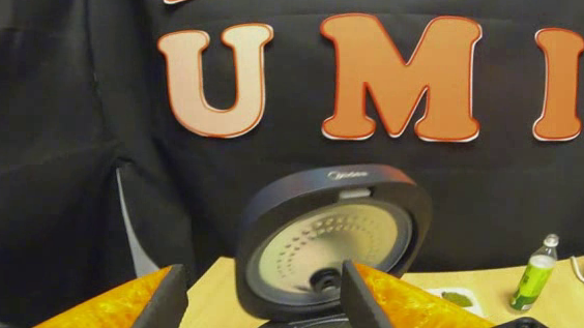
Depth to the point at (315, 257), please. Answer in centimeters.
roughly 37.3cm
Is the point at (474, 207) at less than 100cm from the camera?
yes
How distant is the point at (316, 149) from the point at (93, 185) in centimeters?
roughly 66.7cm
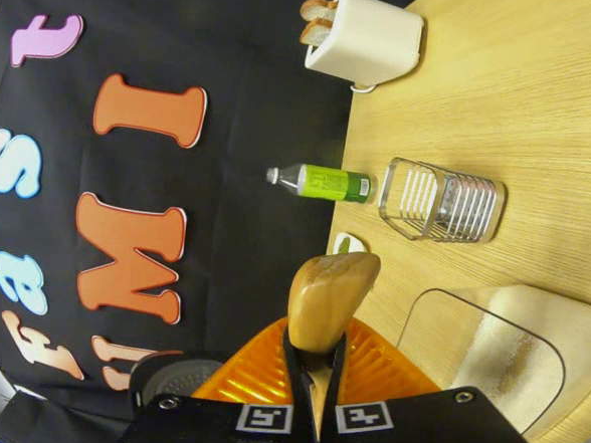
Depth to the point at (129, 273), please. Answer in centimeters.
roughly 76.6cm
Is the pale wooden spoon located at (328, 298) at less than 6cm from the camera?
no
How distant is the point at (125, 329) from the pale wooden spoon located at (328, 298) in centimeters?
roughly 95.2cm
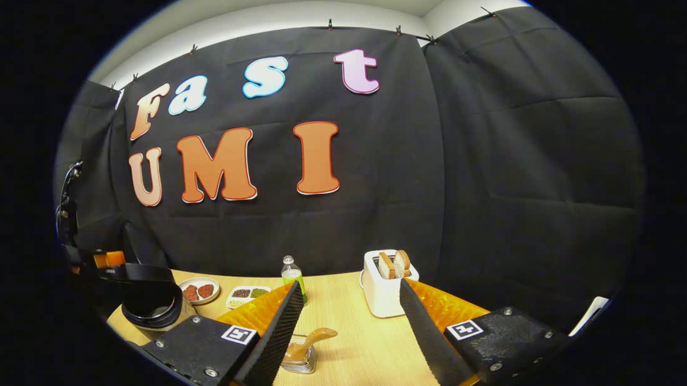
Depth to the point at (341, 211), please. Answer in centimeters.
roughly 76.3cm
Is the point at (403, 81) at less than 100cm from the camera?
yes
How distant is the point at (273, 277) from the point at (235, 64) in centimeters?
roughly 109.0cm
